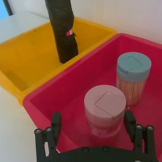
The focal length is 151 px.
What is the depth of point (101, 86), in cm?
19.7
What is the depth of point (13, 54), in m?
0.348
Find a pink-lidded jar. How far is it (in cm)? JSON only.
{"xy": [105, 108], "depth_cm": 17.2}
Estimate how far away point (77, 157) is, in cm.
10.5
